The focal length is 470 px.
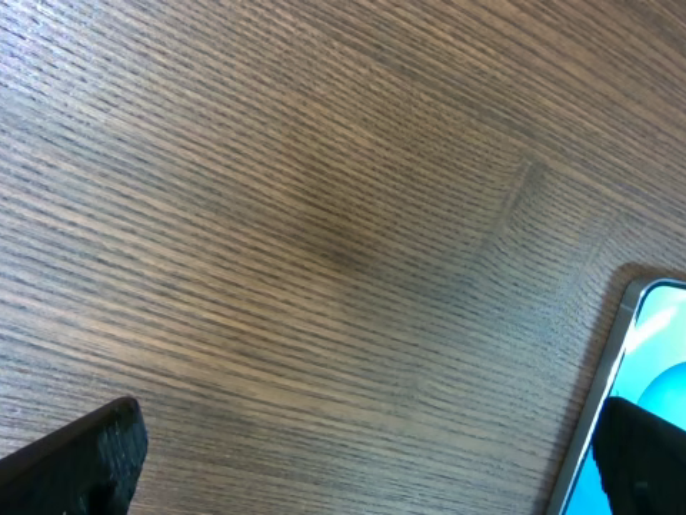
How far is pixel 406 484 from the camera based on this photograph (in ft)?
0.498

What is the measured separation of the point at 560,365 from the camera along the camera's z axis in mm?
153

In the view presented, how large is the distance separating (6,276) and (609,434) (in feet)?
0.452

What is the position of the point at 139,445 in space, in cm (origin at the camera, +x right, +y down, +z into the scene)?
(-4.1, 3.8, 9.7)

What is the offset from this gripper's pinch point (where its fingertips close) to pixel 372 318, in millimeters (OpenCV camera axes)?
(3, -16, 40)

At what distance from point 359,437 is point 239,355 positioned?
0.152 ft

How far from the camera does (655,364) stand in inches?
5.95

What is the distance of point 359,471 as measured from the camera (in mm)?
147

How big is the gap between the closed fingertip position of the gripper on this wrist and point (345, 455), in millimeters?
57

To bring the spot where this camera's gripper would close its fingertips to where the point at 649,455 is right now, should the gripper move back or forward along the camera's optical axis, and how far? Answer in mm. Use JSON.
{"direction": "back", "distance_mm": 21}

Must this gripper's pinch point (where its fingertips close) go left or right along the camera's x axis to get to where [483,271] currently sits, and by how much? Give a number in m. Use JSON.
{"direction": "right", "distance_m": 0.037}

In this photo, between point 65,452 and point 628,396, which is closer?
point 65,452

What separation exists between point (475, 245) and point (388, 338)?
38 mm

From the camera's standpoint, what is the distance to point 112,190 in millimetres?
114

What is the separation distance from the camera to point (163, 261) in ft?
0.394

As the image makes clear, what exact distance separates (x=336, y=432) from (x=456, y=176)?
8.5 cm

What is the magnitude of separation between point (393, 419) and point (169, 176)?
9.6cm

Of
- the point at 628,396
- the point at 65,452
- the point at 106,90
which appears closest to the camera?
the point at 65,452

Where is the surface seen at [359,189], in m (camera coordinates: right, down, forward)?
(0.005, -0.018, 0.125)

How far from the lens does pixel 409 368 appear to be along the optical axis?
0.141 meters

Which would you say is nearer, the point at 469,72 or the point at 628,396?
the point at 469,72

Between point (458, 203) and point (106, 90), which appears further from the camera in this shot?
point (458, 203)

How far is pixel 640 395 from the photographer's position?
0.154 metres

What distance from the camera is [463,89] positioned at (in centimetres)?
12.4

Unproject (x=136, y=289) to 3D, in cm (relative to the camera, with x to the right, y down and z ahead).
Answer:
(-5.2, 0.8, 12.1)

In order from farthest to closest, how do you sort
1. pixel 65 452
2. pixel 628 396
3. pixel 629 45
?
pixel 628 396 > pixel 629 45 > pixel 65 452
